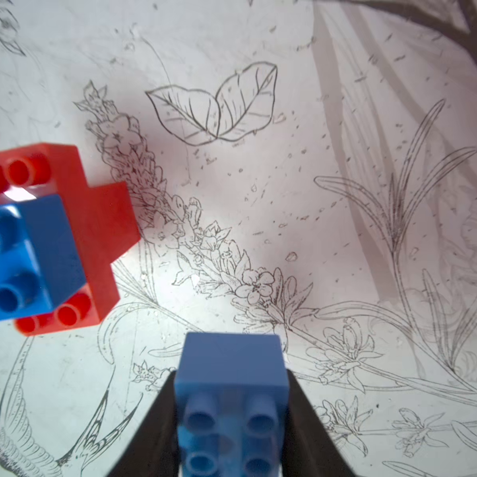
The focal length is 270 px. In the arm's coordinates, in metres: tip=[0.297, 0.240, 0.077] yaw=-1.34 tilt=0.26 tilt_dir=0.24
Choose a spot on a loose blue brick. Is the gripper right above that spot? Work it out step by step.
Loose blue brick: at (232, 392)
Where the gripper would land: (232, 387)
Error right in the image ~ 0.000 m
Error up in the image ~ 0.014 m
Image right, in the arm's axes = (cos(yaw), sin(yaw)) = (cos(-1.34), sin(-1.34)) = (0.229, -0.973)
Image up, in the arm's axes = (-sin(yaw), cos(yaw)) = (0.973, 0.229)
Move = error right * image right + error up * image up = 0.000 * (0.229, -0.973) + 0.014 * (0.973, 0.229) = (0.014, 0.003) m
Target = tip + move = (0.297, 0.240) + (0.014, 0.003) = (0.311, 0.243) m
Distance to move = sqrt(0.014**2 + 0.003**2) = 0.014 m
Lined up (within 0.02 m)? 0.014 < 0.02, so yes
